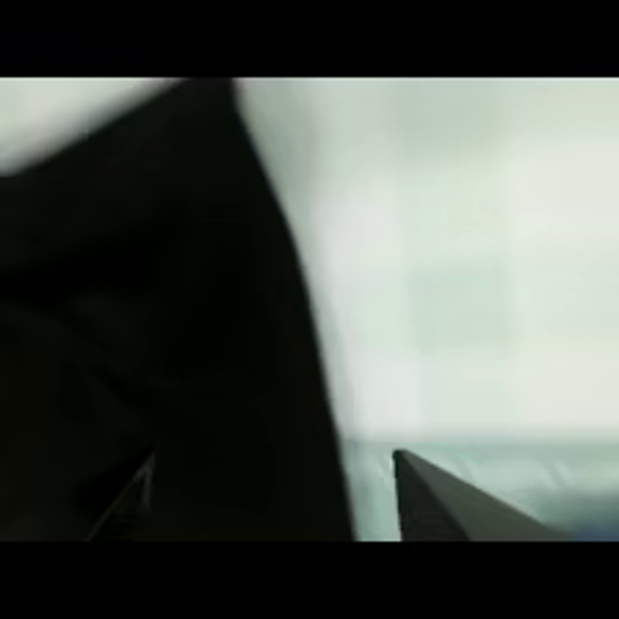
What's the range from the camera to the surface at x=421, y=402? About 11.1 inches
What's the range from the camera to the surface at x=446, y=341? About 10.5 inches
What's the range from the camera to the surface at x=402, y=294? About 10.7 inches
